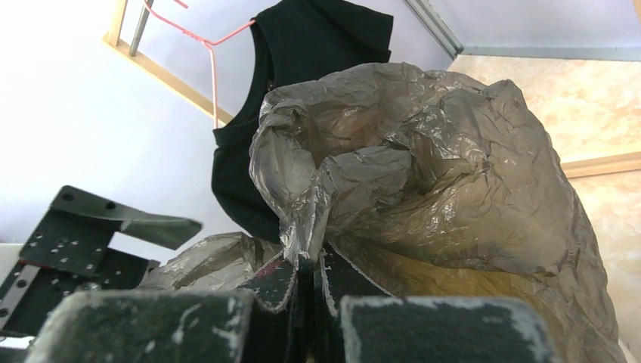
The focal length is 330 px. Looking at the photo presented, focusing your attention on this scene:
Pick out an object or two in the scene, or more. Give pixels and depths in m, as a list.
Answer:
- black garment (317, 45): 0.570 m

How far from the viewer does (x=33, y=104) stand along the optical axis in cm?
62.0

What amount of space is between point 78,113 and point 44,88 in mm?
66

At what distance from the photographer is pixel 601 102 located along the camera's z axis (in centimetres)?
47.7

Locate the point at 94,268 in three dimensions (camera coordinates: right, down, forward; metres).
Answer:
(-0.179, 0.067, 0.256)

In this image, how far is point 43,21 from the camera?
0.580 meters

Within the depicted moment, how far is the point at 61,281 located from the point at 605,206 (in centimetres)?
58.2

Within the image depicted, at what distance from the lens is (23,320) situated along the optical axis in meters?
0.229

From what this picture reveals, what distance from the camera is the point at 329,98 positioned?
163mm

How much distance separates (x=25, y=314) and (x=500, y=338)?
1.026ft

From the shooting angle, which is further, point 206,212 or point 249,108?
point 206,212

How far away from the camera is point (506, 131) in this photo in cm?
16.7

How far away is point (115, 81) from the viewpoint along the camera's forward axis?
0.644 metres

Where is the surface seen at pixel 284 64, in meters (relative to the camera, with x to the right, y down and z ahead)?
(-0.059, -0.193, 0.529)

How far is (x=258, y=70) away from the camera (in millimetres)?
525

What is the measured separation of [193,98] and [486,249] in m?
0.592

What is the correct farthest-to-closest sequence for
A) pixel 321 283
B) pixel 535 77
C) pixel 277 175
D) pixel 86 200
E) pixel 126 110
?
pixel 126 110 → pixel 535 77 → pixel 86 200 → pixel 277 175 → pixel 321 283
